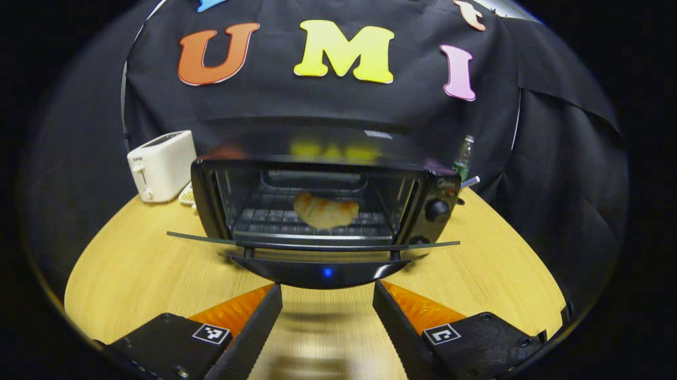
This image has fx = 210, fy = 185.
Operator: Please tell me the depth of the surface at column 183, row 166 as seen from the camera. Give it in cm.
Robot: 43.5
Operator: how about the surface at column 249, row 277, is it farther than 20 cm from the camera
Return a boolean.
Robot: True
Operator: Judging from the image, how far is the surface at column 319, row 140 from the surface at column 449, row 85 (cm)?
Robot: 64.6
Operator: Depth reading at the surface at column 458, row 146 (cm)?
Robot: 70.4
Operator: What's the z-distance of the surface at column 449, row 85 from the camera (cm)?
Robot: 58.5
